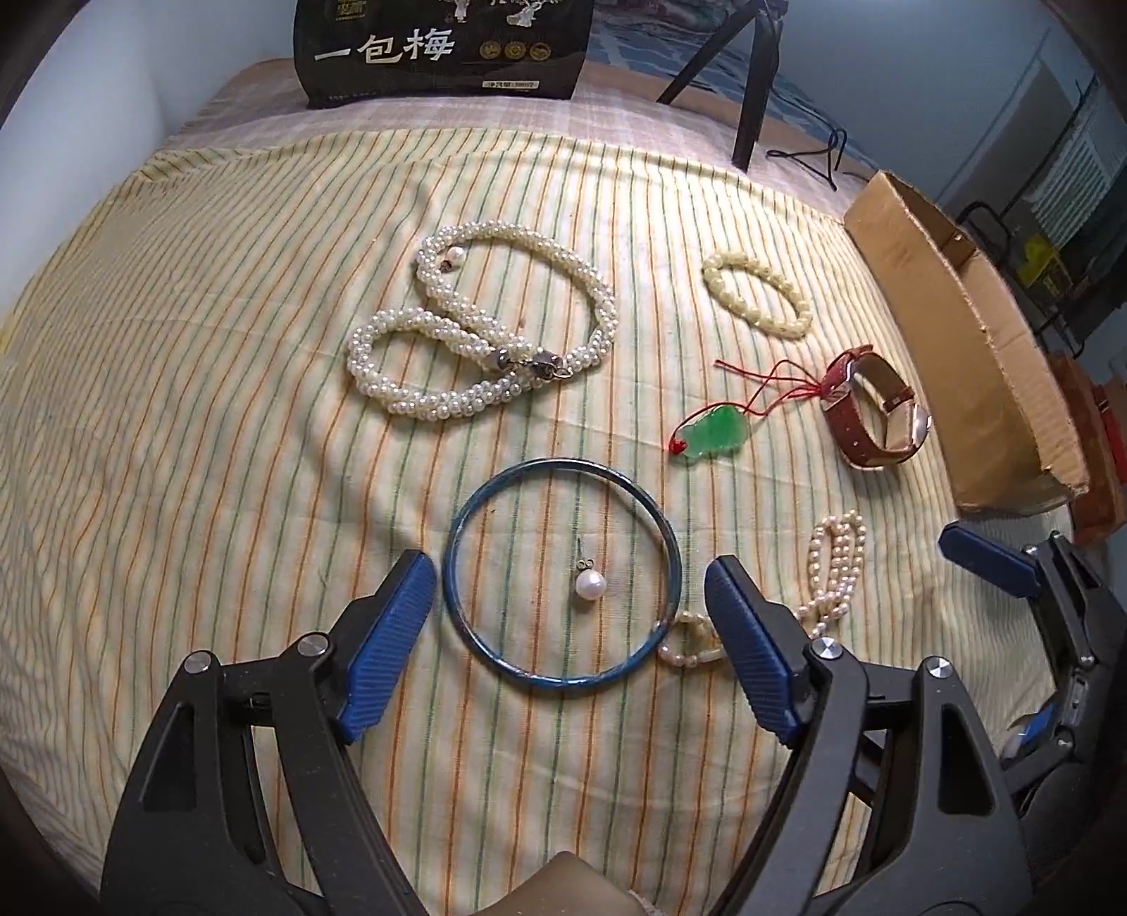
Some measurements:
So how far away from us is the green pendant in this picture? I need it in metres. Roughly is fine.
0.15 m.

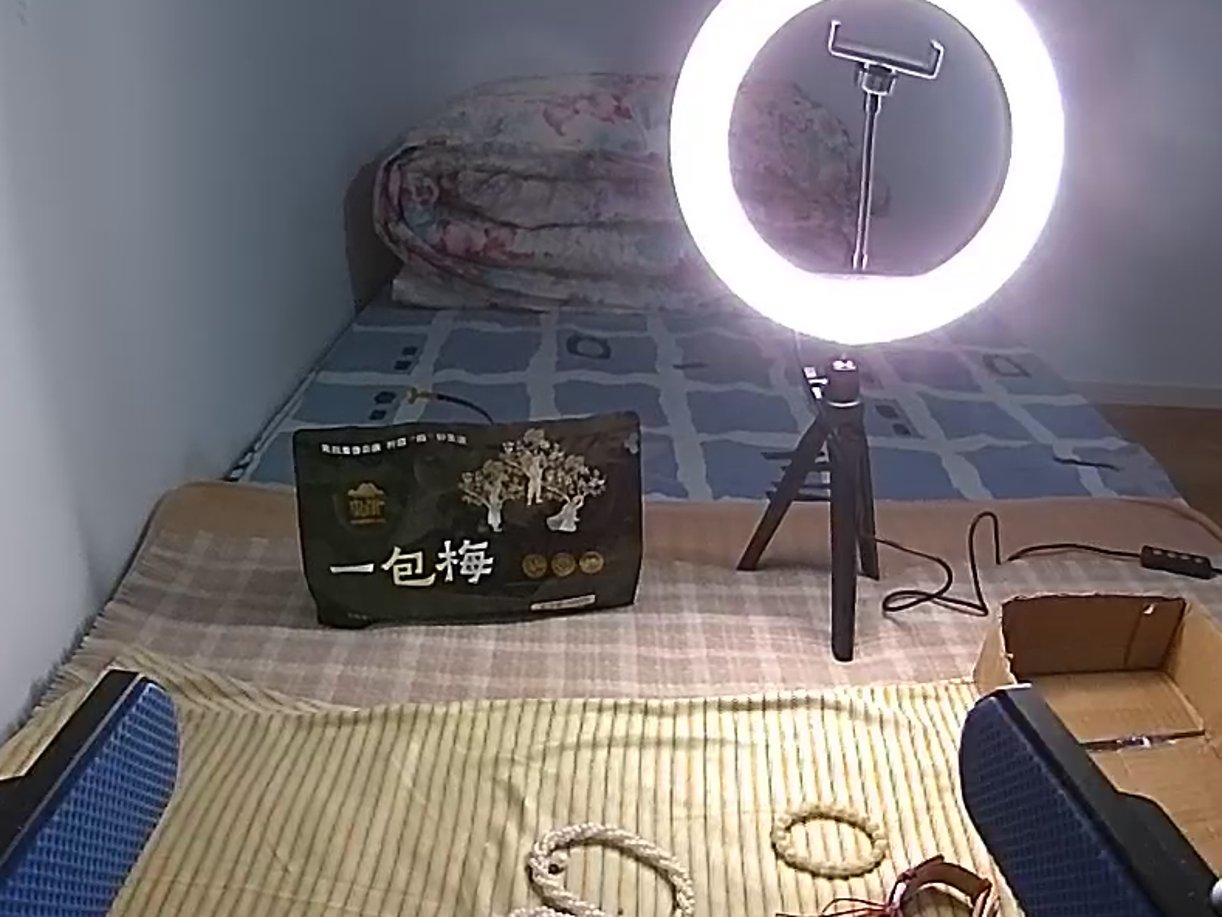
So how far away from us is the dark snack bag in this picture? I need it in metres. Roughly is fine.
0.64 m.

